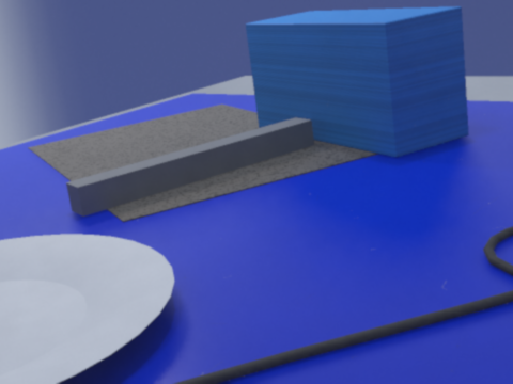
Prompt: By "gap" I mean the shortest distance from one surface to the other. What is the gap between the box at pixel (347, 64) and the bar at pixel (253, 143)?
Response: 11 millimeters

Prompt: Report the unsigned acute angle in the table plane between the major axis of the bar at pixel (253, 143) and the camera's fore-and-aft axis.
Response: 57°

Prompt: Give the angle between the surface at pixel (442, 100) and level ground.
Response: 90°

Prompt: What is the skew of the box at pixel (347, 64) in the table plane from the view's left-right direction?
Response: 58°

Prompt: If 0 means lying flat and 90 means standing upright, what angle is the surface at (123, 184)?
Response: 90°

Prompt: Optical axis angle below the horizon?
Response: 17°

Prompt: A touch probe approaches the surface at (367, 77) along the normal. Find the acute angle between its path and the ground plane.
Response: 0°

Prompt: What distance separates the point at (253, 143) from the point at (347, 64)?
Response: 104 millimeters

